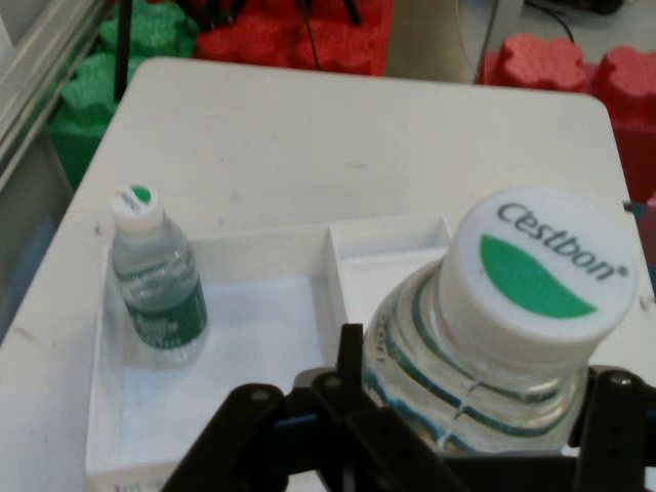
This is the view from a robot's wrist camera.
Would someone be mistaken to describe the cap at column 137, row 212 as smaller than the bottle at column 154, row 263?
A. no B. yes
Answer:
A
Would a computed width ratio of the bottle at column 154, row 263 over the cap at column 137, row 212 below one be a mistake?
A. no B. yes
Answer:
B
